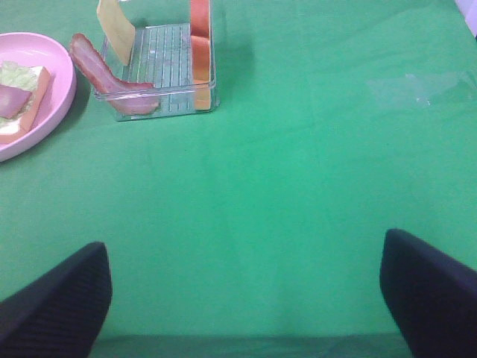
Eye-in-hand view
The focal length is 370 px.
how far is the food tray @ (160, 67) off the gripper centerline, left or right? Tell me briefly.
Maybe 3.6 inches left.
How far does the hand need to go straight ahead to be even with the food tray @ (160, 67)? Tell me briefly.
15.5 inches from the fingertips.
